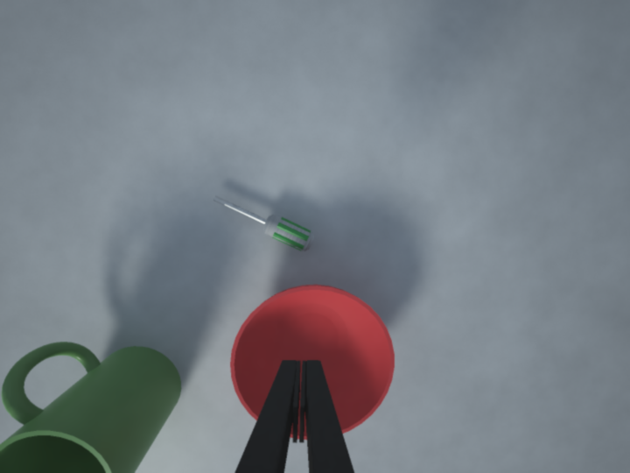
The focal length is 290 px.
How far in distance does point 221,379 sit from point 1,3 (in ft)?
1.139

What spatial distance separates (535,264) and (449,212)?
0.096 meters

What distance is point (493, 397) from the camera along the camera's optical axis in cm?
28.4

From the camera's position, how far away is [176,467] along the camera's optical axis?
0.914 ft

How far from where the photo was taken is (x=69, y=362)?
26.1cm

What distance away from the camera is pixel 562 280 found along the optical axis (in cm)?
27.2

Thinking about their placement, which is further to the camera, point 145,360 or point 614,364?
point 614,364

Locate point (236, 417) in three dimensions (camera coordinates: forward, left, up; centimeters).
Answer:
(27.5, 7.3, -16.9)

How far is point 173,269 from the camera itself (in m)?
0.254

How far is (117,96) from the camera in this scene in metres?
0.235

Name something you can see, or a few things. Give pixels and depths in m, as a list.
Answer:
- mug [90,412]: 0.185 m
- screwdriver [277,227]: 0.236 m
- bowl [316,335]: 0.264 m

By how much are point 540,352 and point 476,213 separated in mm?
151

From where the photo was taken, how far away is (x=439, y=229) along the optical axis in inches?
10.26

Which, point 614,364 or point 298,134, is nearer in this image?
point 298,134

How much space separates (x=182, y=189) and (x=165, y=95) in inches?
2.98

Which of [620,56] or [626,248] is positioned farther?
[626,248]

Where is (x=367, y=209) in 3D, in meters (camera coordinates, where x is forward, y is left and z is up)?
(0.255, -0.046, 0.023)

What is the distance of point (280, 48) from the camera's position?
9.28 inches
